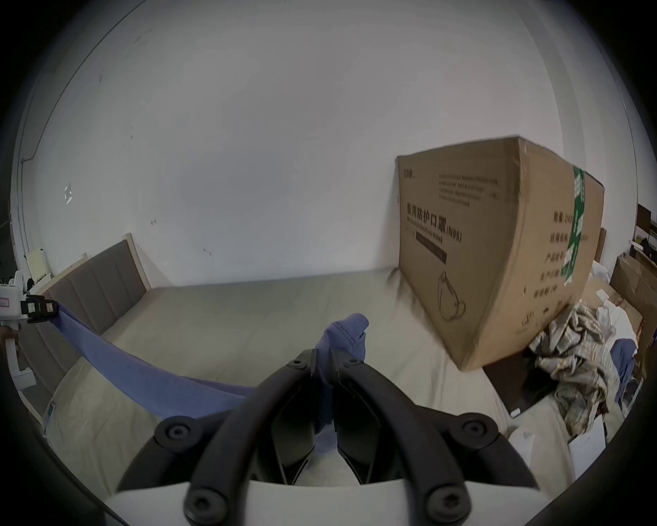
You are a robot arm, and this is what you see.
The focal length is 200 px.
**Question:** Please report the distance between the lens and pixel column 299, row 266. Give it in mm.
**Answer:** Pixel column 299, row 266 sits about 915 millimeters away.

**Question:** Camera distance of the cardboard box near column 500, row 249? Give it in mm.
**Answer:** It's roughly 259 millimeters from the lens.

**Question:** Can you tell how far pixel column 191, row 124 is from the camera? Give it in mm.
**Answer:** The depth is 624 millimeters.

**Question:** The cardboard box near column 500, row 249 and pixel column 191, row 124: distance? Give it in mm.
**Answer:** approx 1162 millimeters

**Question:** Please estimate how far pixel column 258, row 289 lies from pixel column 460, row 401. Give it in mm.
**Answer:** 819 millimeters or so.

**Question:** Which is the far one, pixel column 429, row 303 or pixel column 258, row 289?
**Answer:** I'd go with pixel column 258, row 289.

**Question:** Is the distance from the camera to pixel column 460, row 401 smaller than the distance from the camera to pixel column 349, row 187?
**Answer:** yes

